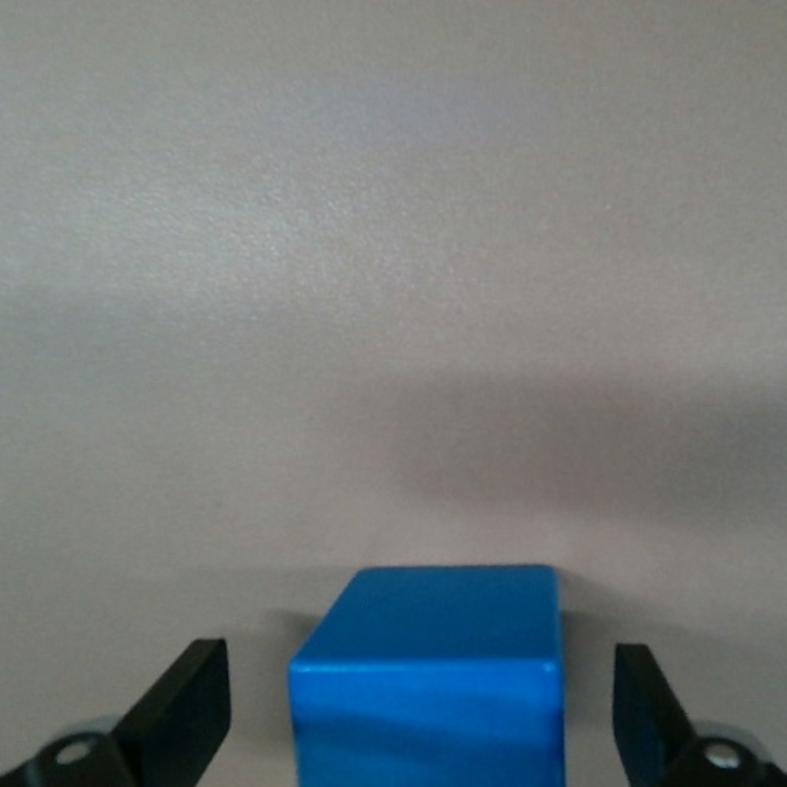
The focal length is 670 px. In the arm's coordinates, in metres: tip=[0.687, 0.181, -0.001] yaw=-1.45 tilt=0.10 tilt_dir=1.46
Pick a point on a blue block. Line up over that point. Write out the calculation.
Blue block: at (429, 694)
Going straight down, the gripper lands at: (429, 661)
Gap right in the picture ≈ 0.008 m
Gap up in the picture ≈ 0.016 m (measured in the arm's xy plane; from this camera angle, the point appears below the landing spot)
Picture right, in the arm's axes = (cos(yaw), sin(yaw)) = (cos(-1.45), sin(-1.45)) = (0.121, -0.993)
Picture up, in the arm's axes = (-sin(yaw), cos(yaw)) = (0.993, 0.121)
Move = gap right · picture right + gap up · picture up = 0.008 · (0.121, -0.993) + 0.016 · (0.993, 0.121) = (0.017, -0.006) m
Target = tip + move = (0.687, 0.181) + (0.017, -0.006) = (0.704, 0.175) m
Distance to move = √(0.017² + (-0.006)²) = 0.018 m
Lined up to begin with (within 0.02 m)? 0.018 < 0.02, so yes
